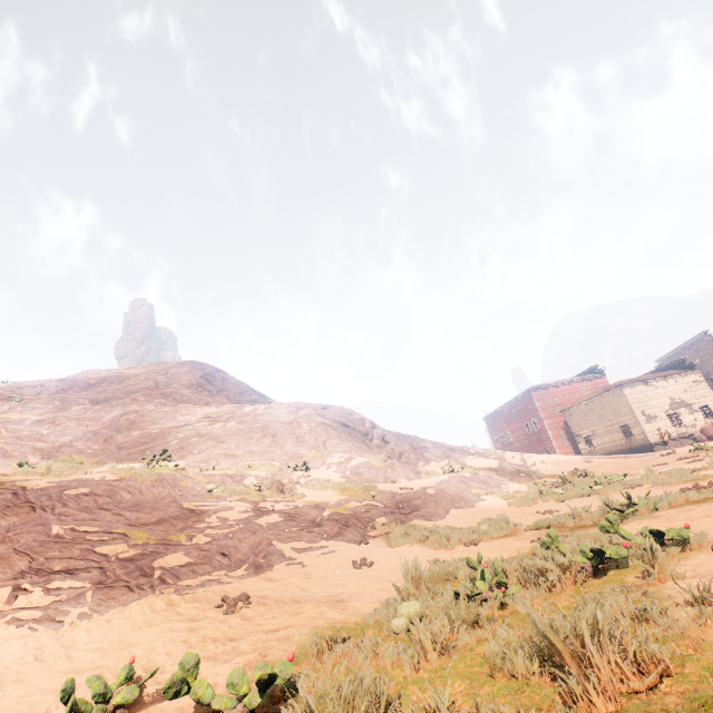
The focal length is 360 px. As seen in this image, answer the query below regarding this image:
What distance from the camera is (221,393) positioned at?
35.5 metres

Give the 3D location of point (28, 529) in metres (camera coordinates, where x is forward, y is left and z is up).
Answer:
(6.70, 6.16, -3.25)

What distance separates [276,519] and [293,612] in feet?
15.9

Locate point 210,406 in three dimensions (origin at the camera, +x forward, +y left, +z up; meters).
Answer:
(31.09, 12.78, -4.32)

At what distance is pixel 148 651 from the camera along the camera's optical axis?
407 cm

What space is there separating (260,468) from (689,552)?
1398 cm

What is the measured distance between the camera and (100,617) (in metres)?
4.90

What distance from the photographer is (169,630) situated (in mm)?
4613

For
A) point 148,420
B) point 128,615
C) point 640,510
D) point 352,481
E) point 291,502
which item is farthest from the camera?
point 148,420

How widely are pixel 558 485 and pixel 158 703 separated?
17640mm

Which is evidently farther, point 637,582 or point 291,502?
point 291,502

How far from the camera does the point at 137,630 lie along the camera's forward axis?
4609mm

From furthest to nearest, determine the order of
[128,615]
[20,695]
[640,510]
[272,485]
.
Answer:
[272,485]
[640,510]
[128,615]
[20,695]

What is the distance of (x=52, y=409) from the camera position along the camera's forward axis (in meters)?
23.6

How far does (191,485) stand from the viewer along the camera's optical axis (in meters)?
11.3

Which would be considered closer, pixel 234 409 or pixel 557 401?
pixel 234 409

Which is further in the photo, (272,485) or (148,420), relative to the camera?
(148,420)

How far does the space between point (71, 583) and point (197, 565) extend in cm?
194

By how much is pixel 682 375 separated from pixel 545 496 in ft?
125

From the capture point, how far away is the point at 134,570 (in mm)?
6211

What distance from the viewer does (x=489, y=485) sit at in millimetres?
17047

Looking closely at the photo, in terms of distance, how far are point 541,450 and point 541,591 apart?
52.3m

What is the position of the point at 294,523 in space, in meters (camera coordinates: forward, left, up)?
(9.58, 1.66, -4.47)
